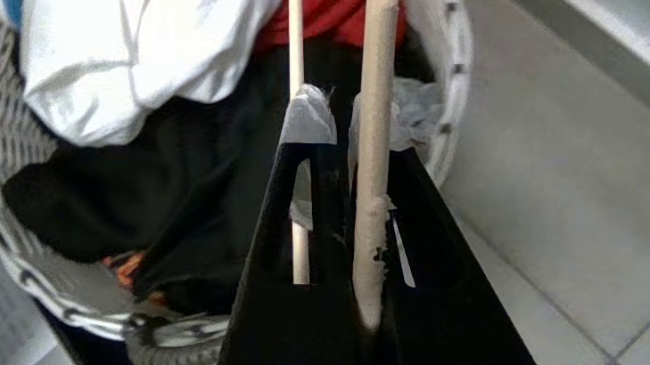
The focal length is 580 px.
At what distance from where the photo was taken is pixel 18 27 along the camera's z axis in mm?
362

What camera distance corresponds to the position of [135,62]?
1.023 feet

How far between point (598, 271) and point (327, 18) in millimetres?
447

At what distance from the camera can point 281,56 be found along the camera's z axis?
0.39 m

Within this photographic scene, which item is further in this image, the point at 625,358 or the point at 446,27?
the point at 625,358

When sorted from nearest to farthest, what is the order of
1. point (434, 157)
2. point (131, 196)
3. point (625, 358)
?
point (434, 157) < point (131, 196) < point (625, 358)

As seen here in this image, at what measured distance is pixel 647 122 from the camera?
2.164ft

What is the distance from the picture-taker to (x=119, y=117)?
33.1cm

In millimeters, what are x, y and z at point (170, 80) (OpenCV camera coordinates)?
(-89, -58, 323)

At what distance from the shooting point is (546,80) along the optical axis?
0.69m

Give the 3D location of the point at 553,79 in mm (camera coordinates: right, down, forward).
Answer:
(266, -121, 684)

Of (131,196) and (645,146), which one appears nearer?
(131,196)

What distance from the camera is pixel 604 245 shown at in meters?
0.65

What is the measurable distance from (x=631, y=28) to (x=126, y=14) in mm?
510

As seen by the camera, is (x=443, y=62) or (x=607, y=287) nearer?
(x=443, y=62)

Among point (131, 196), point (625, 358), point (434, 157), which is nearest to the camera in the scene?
point (434, 157)

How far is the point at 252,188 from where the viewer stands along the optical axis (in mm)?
362

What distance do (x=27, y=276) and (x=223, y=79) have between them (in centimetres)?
18.3

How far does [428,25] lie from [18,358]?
1.344 feet

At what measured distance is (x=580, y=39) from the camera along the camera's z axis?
2.151 ft

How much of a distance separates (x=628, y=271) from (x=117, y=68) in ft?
1.89

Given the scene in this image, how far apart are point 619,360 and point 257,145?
19.21 inches

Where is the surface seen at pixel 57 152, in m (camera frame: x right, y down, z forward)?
(-0.211, -0.023, 0.442)
